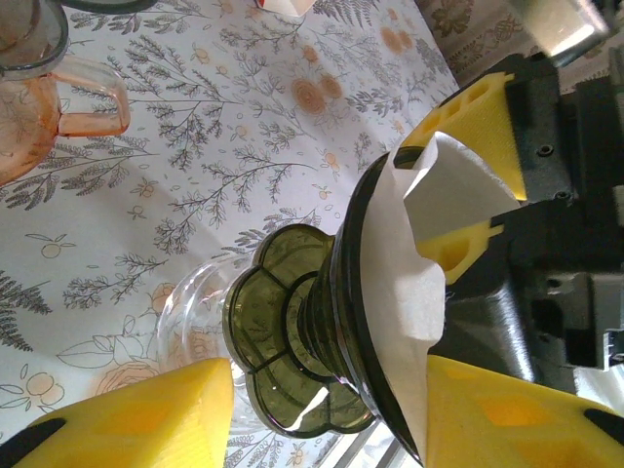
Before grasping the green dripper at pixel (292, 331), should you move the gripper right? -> no
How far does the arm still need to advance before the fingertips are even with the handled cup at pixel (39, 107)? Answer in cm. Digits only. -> 12.5
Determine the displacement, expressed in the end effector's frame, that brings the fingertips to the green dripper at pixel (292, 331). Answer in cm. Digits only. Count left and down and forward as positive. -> (1.2, 3.6, 5.8)
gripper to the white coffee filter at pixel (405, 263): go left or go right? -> right
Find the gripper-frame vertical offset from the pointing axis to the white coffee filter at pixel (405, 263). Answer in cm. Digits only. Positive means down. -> -2.8
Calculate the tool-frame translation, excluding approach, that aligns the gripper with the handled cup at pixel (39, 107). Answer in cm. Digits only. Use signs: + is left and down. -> (13.9, -4.7)
